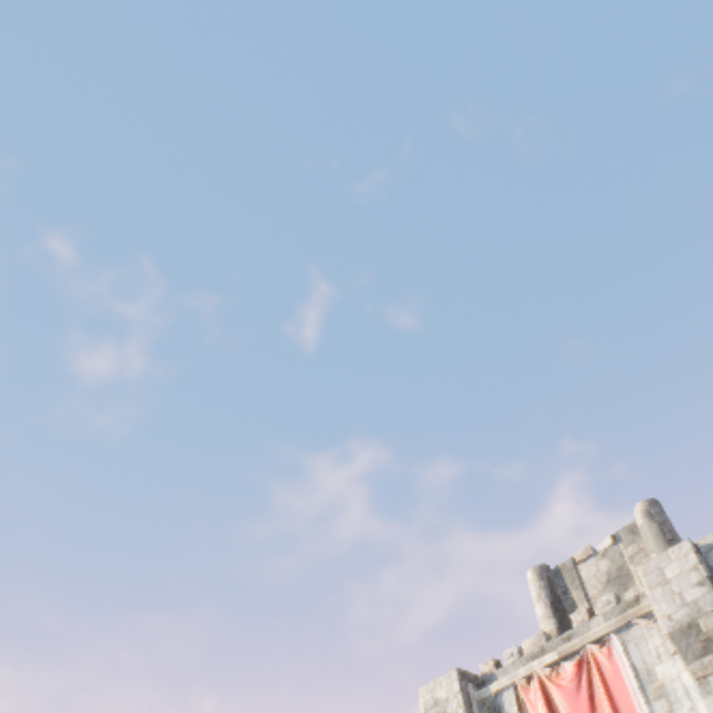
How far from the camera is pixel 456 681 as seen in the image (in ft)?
58.8

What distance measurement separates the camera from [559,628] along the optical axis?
2217 centimetres

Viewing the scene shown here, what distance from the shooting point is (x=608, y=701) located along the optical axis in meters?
14.8

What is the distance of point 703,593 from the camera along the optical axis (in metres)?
14.3

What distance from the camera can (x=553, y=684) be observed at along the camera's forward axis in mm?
15968

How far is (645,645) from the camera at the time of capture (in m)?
15.1

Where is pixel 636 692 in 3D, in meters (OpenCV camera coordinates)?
(6.65, 8.09, 14.50)

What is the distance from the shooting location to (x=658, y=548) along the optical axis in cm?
2111

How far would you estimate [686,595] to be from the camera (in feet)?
47.8

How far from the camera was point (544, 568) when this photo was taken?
79.9 ft
